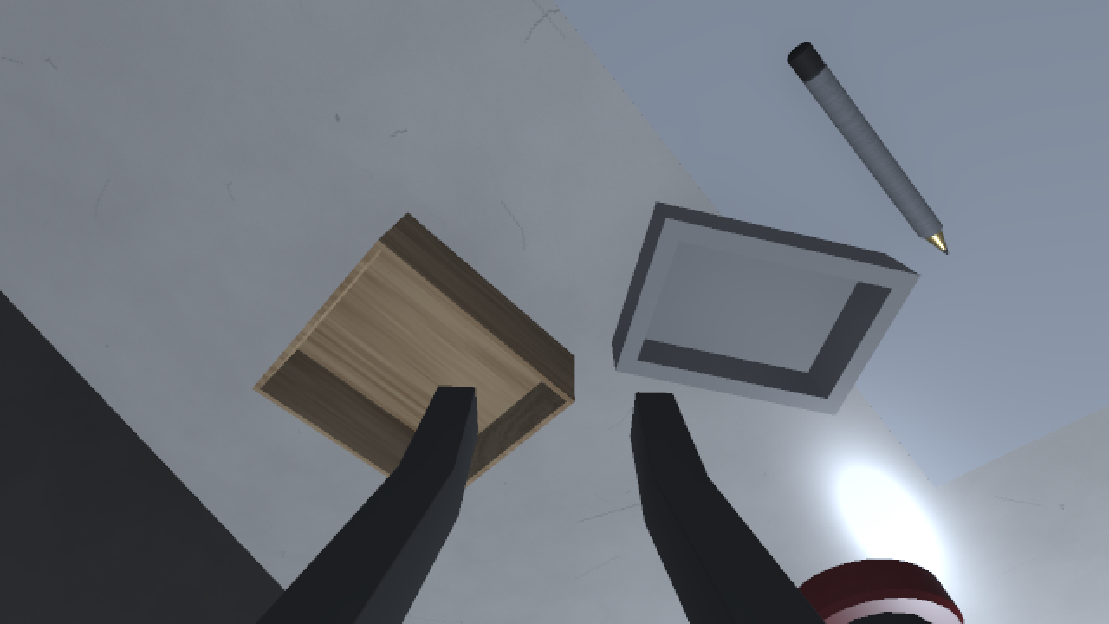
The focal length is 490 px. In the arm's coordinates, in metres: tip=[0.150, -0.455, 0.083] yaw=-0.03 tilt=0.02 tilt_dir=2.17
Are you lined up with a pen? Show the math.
Pen: at (865, 143)
Where the gripper would land: (561, 277)
Error right in the image ≈ 0.101 m
Error up in the image ≈ 0.056 m
Image right, in the arm's axes = (cos(yaw), sin(yaw)) = (cos(-0.03), sin(-0.03)) = (1.000, -0.030)
Image up, in the arm's axes = (-sin(yaw), cos(yaw)) = (0.030, 1.000)
Move = error right × image right + error up × image up = 0.101 × (1.000, -0.030) + 0.056 × (0.030, 1.000) = (0.103, 0.053) m
Goal = tip + move = (0.150, -0.455) + (0.103, 0.053) = (0.253, -0.402) m
Distance to move = √(0.103² + 0.053²) = 0.116 m
Lined up (within 0.02 m)? 0.116 ≥ 0.02, so no
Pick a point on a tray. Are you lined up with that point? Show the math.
Tray: at (418, 351)
Where the gripper would land: (561, 277)
Error right in the image ≈ -0.062 m
Error up in the image ≈ -0.037 m
Image right, in the arm's axes = (cos(yaw), sin(yaw)) = (cos(-0.03), sin(-0.03)) = (1.000, -0.030)
Image up, in the arm's axes = (-sin(yaw), cos(yaw)) = (0.030, 1.000)
Move = error right × image right + error up × image up = -0.062 × (1.000, -0.030) + (-0.037) × (0.030, 1.000) = (-0.063, -0.035) m
Goal = tip + move = (0.150, -0.455) + (-0.063, -0.035) = (0.087, -0.490) m
Distance to move = √((-0.063)² + (-0.035)²) = 0.072 m
Lined up (within 0.02 m)? 0.072 ≥ 0.02, so no
